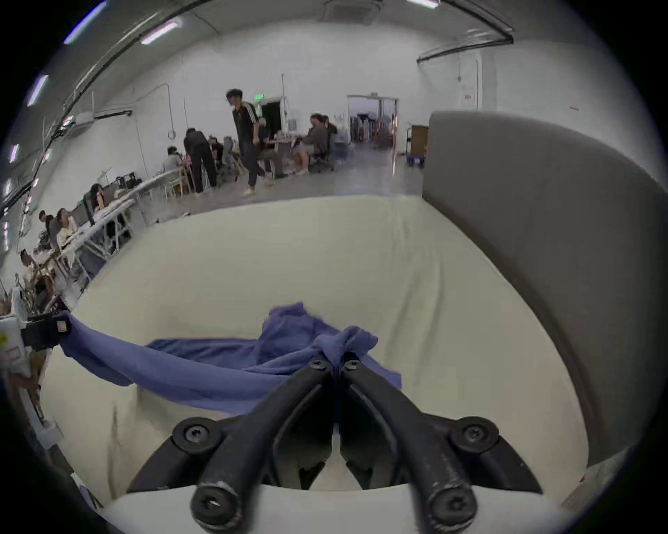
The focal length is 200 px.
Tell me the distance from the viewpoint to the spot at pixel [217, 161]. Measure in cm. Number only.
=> 343.4
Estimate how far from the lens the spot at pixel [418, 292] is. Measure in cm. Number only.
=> 46.6
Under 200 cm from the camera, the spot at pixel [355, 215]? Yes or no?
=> yes
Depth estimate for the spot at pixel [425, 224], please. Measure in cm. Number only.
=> 74.6
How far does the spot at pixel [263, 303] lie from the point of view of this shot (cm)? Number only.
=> 45.6
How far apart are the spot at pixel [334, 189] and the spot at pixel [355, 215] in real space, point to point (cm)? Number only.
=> 247.2
